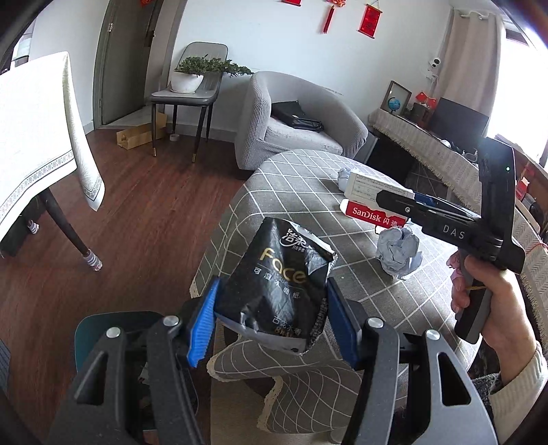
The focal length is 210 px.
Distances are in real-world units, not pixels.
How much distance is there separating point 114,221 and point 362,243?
3.190 feet

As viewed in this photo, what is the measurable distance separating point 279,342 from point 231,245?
0.498 ft

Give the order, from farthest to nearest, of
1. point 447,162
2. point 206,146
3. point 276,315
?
1. point 206,146
2. point 447,162
3. point 276,315

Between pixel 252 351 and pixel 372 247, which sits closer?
pixel 252 351

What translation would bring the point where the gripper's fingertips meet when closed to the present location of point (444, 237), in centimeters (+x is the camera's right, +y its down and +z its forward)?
(14.3, -2.6, 0.1)

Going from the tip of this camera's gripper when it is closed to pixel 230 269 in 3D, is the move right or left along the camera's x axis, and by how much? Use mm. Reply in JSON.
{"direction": "left", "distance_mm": 50}

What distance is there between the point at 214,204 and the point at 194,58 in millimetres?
934

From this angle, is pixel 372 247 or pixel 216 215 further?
pixel 216 215

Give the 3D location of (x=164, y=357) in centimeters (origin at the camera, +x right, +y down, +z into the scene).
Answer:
(-3.6, 4.3, 5.3)

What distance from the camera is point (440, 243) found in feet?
1.033

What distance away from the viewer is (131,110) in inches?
72.56

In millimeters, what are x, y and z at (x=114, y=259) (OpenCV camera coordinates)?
(-608, 127, 635)

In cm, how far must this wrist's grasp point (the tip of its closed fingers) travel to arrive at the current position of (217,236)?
17.7

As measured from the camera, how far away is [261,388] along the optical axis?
1.284 ft

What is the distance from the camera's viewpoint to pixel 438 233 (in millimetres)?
134

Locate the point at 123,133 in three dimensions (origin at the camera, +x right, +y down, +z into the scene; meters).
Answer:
(-1.158, -0.725, 1.215)

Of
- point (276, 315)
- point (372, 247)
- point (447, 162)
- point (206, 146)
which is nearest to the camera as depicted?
point (276, 315)

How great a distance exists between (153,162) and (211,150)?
17.78 inches

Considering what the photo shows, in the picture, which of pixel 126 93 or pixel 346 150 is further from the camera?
pixel 126 93

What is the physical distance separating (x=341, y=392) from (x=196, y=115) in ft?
6.054

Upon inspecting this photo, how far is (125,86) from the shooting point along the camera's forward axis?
5.002ft

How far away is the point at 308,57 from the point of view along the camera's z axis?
3.900 ft

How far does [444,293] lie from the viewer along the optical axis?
0.692ft

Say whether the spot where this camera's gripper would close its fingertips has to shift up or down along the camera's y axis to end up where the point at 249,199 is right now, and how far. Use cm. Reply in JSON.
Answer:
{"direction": "up", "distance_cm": 6.7}

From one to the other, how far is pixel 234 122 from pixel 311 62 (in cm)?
78.9

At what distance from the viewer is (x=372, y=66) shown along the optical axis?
118.6 cm

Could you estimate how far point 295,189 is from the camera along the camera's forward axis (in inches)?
11.23
